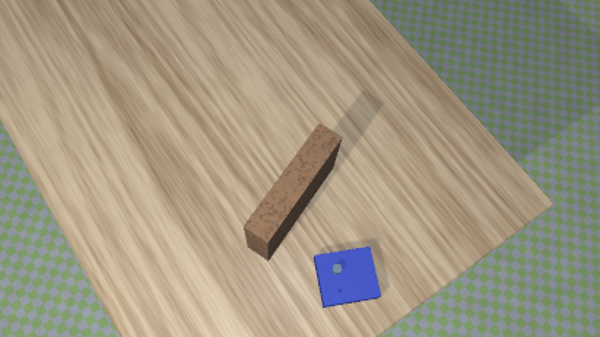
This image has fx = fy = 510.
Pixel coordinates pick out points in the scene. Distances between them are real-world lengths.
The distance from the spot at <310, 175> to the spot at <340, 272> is 12.8 centimeters.
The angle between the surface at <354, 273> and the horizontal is 0°.
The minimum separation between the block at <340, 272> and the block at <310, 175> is 4.4 centimeters.
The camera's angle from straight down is 22°.
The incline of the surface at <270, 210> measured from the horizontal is 0°.
